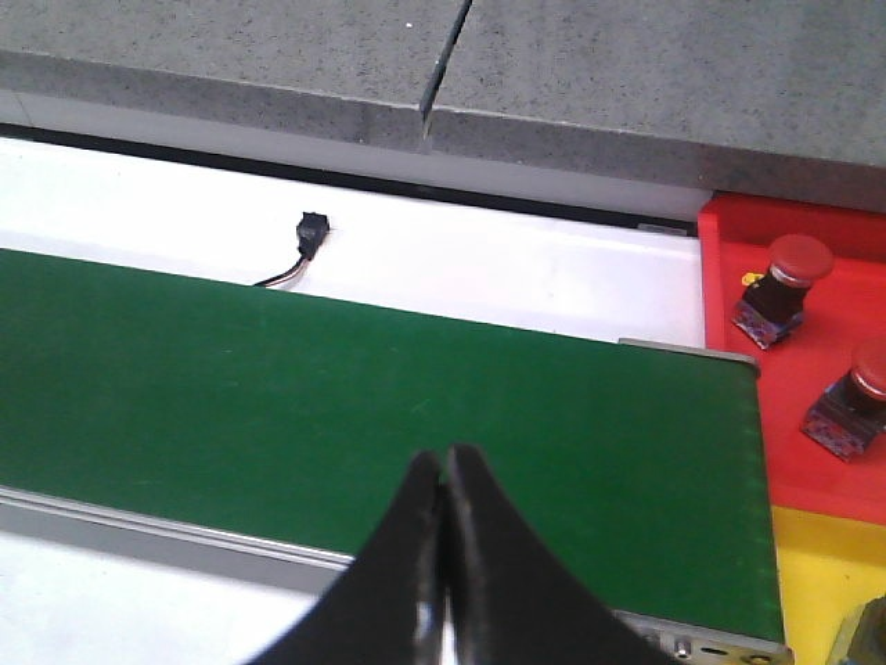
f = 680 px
The yellow tray at pixel column 817, row 583 lies at roughly 0.38 m from the camera.
The side-to-side move that centers the gripper on the belt at pixel column 348, row 402 is 0.05 m left.
With the gripper as reference, the red tray at pixel column 734, row 319 sits to the right.
The forward distance from the fingertips along the gripper's axis to the belt at pixel column 348, row 402 is 0.23 m.
The red tray at pixel column 734, row 319 lies ahead of the gripper tips, along the gripper axis, by 0.36 m.
